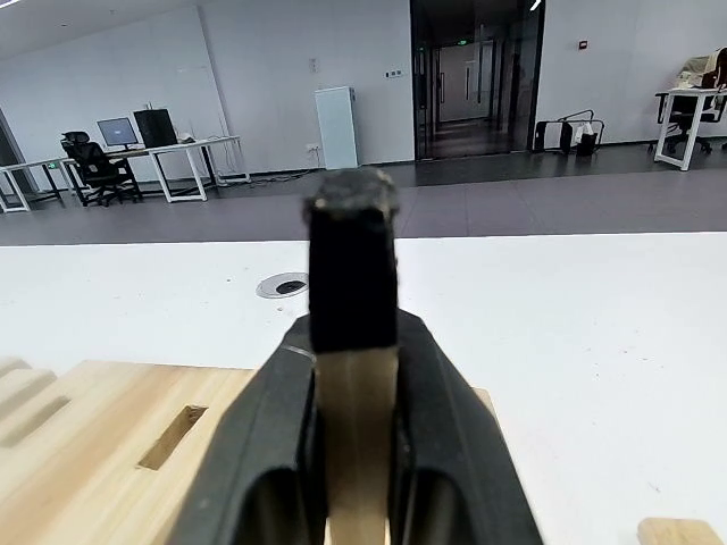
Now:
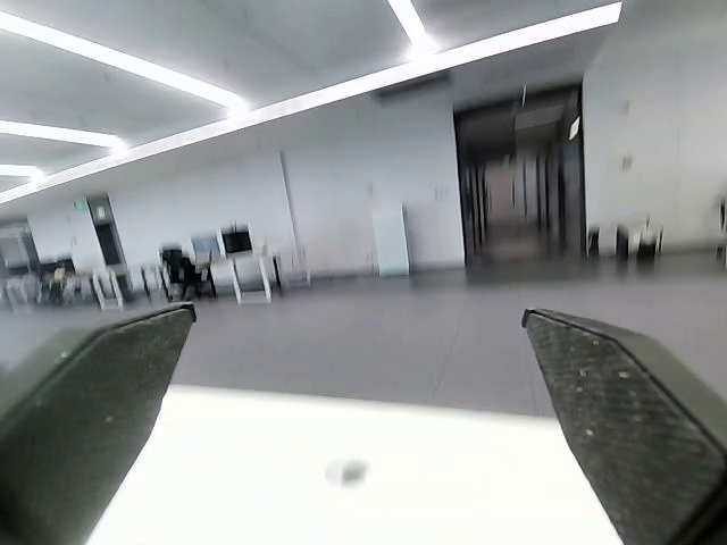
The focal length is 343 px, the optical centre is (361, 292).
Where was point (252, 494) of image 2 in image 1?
[173, 303]
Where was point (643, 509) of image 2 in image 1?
on the gripper
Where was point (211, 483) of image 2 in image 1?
[123, 300]
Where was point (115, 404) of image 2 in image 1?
on the gripper
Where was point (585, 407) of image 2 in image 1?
on the gripper
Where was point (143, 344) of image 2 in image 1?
on the gripper
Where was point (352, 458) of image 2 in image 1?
[291, 269]
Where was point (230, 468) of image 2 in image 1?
[146, 288]
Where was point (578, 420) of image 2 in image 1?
on the gripper
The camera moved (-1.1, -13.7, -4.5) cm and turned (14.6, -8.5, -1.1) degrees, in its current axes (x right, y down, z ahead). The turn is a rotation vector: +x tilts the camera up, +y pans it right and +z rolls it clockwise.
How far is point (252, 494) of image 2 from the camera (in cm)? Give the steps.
In image 1: (173, 303)
Lens distortion: small
Without the rotation = (173, 303) rotated by (-14.6, 8.5, 1.1) degrees = (228, 386)
Parallax in y = 386 - 494 = -108 px
Pixels from centre = 386 - 292 = 94 px
Depth = (focal length * move down - pixels from centre * move ahead) / parallax = (343 * (-13.7) - 94 * (-4.5)) / (-108) = (-4699.1 - (-423)) / (-108) = -4276.1 / (-108) = 39.6 cm
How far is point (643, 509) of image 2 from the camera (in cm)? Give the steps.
In image 1: it moves with the camera, so can't triangulate
Depth by eye ≈ 5.5 cm
